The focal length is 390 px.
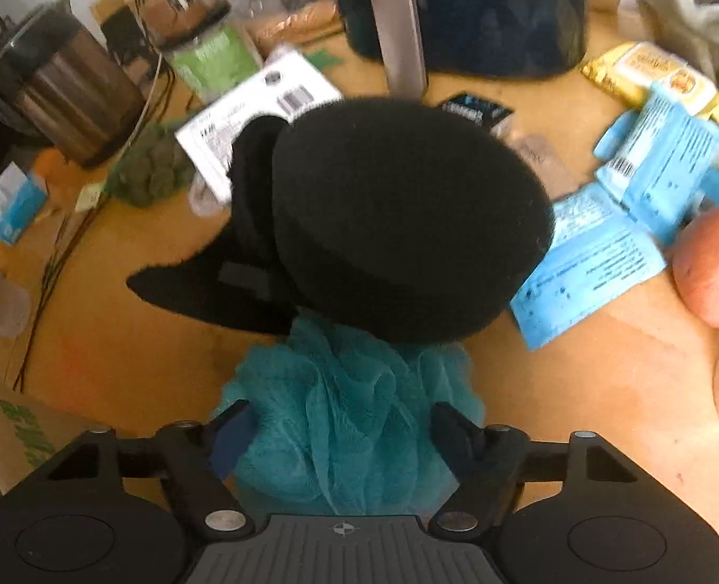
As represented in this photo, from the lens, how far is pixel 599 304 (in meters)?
0.203

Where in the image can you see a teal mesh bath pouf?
(348, 422)

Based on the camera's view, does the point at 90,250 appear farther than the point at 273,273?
Yes

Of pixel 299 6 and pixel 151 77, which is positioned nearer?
pixel 299 6

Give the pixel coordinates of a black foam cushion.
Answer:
[400, 211]

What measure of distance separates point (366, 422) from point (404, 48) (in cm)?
25.1

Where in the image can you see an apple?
(716, 264)

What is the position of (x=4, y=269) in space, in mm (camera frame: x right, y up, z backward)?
(-587, 47, -457)

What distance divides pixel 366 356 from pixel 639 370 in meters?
0.175

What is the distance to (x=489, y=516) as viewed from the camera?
6.2 centimetres

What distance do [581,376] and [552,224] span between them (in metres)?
0.104

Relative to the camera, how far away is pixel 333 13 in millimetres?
408

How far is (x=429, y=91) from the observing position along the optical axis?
0.320 metres

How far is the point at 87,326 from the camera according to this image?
0.327 metres

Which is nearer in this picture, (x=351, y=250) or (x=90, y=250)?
(x=351, y=250)

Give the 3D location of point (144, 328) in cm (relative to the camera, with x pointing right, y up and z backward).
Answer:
(-18.4, -2.9, -30.2)

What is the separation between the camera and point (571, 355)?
20.7 centimetres

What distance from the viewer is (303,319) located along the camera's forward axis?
0.522 ft

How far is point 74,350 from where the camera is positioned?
1.050ft
